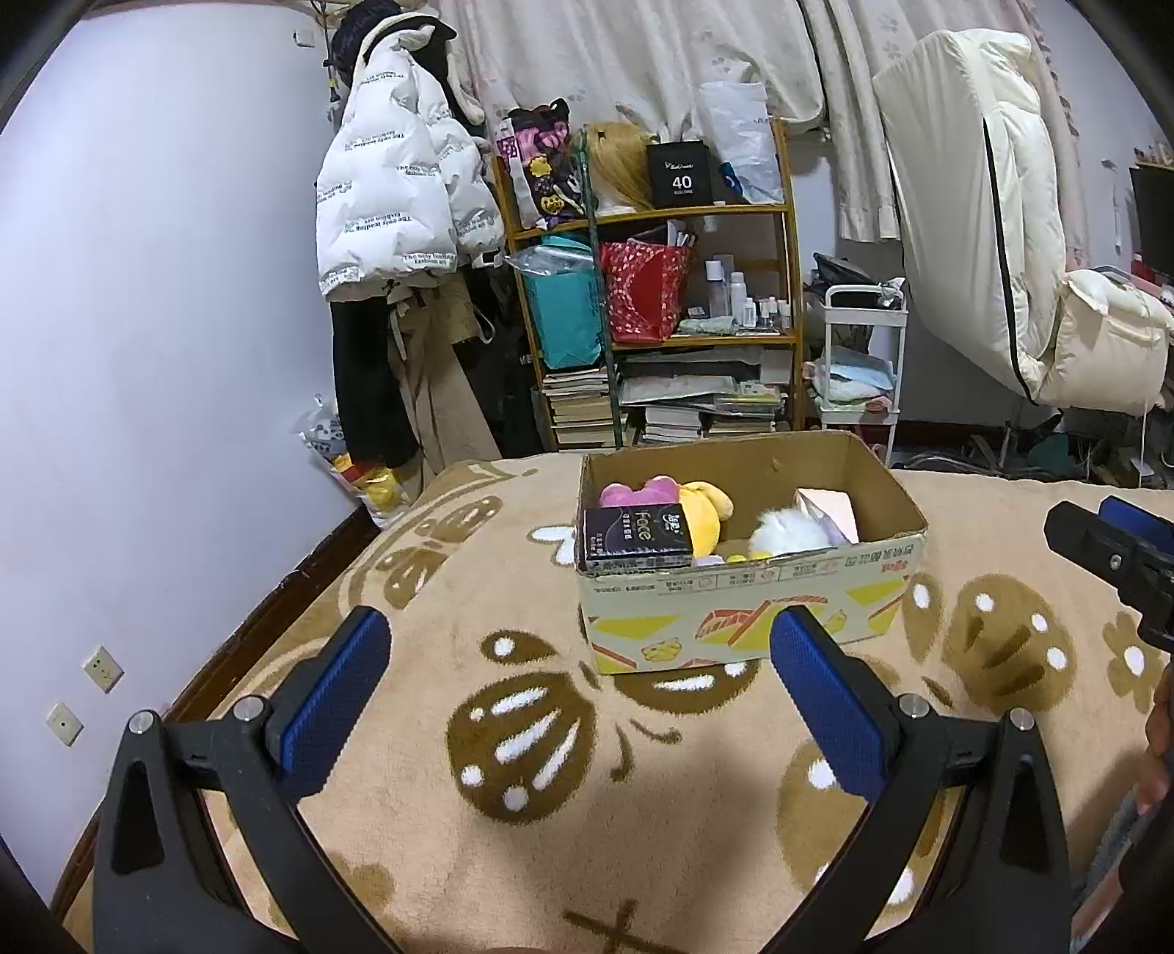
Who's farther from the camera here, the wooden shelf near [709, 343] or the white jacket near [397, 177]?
wooden shelf
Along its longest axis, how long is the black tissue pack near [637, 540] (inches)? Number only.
2.7
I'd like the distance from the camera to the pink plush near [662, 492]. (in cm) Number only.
32.6
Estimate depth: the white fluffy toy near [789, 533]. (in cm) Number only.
26.8
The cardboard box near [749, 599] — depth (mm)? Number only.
265
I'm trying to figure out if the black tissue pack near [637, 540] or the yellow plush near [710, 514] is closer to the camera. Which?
black tissue pack
